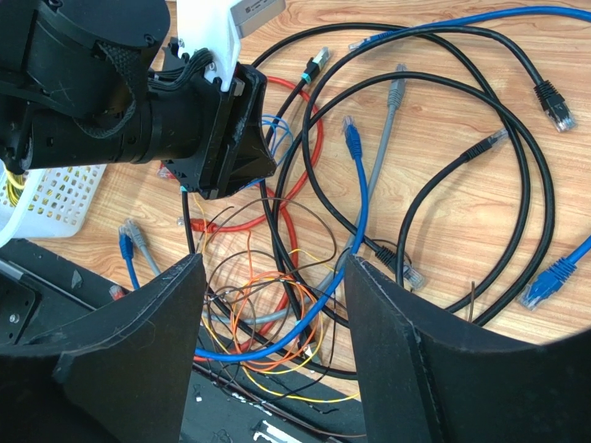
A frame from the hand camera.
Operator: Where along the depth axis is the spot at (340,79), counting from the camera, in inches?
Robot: 16.2 inches
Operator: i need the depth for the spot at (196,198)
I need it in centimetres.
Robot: 42.6 centimetres
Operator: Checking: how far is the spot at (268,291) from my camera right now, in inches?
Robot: 14.5 inches
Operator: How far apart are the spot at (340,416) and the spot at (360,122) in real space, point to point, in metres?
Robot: 0.263 metres
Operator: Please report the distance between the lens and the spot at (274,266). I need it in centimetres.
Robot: 37.3 centimetres
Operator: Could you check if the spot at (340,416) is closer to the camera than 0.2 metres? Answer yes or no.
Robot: no
